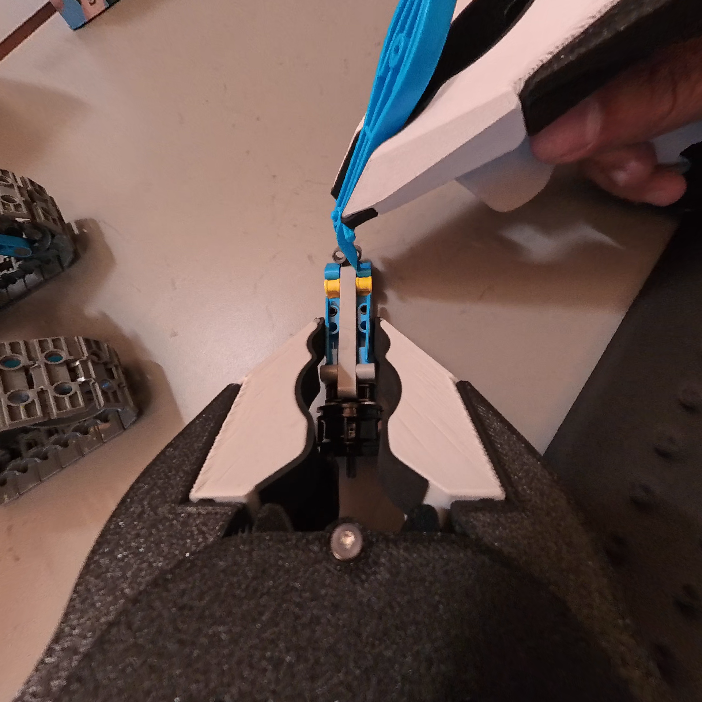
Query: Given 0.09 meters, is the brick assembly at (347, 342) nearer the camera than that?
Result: no
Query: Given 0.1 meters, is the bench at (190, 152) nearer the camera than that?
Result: no
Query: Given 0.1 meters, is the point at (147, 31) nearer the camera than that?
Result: no
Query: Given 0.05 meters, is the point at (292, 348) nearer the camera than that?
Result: no
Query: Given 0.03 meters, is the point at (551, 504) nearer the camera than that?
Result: no
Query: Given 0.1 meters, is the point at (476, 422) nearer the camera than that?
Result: yes
